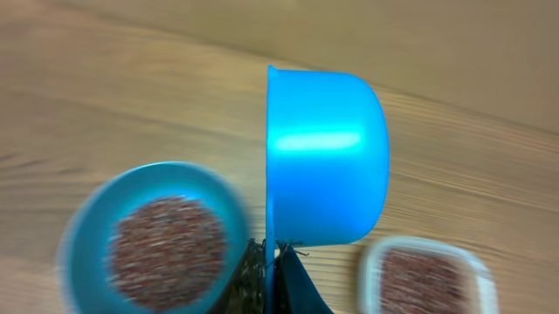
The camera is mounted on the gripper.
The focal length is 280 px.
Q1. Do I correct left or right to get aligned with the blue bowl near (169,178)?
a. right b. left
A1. b

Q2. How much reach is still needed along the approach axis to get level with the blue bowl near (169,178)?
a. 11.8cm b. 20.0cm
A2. b

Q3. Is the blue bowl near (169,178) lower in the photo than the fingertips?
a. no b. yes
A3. a

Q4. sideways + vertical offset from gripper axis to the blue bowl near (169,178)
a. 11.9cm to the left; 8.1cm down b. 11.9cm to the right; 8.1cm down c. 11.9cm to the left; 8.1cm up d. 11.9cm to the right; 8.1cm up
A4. a

